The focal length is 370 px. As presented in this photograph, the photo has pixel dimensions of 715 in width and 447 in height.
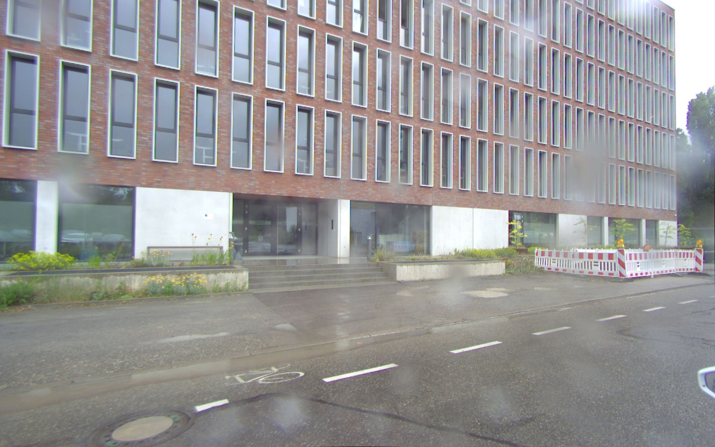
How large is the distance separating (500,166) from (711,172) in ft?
213

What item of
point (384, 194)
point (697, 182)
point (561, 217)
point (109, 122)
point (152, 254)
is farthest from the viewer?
point (697, 182)

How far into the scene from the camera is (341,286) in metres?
11.0

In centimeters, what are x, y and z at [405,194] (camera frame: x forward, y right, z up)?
(1871, 231, 157)

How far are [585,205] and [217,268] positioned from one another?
26.0 meters

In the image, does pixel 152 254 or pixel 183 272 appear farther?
pixel 152 254

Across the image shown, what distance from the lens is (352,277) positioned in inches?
491

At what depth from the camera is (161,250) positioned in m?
13.5

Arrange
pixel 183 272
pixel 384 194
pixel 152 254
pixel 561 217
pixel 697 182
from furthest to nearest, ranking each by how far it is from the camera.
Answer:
pixel 697 182 > pixel 561 217 > pixel 384 194 > pixel 152 254 > pixel 183 272

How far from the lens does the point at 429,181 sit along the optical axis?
63.7ft

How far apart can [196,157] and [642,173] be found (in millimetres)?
34045

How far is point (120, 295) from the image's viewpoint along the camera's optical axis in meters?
8.73

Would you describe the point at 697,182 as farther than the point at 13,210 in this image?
Yes

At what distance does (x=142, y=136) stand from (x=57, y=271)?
6551 mm

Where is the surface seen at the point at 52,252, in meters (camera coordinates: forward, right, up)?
(10.03, -8.42, -0.69)

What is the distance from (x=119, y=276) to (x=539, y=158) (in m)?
24.0

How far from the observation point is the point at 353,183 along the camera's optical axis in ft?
56.9

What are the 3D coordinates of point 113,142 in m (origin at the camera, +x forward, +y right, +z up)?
(13.00, -8.76, 2.85)

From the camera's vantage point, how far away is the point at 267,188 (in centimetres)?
1540

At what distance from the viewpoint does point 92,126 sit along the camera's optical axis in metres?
12.5

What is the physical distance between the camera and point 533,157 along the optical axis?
23.7 meters

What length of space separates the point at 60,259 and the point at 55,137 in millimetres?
4572

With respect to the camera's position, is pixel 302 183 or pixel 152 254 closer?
pixel 152 254
